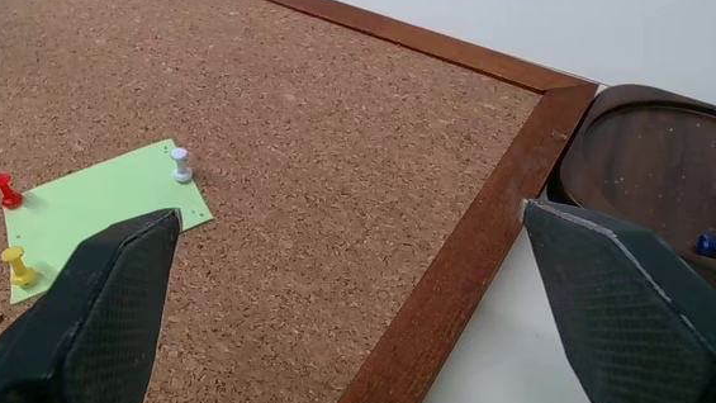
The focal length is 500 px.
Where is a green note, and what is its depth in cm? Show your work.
Pixel: (109, 212)
Edge pixels: (9, 247), (192, 173)
Span in pixels = sqrt((192 - 9)^2 + (247 - 173)^2) = 197 px
Physical span ≈ 7.2 cm
Depth = focal length * physical span / span in pixels = 500 * 7.2 / 197 = 18.3 cm
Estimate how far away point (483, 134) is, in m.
0.210
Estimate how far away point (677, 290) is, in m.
0.063
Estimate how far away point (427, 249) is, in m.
0.173
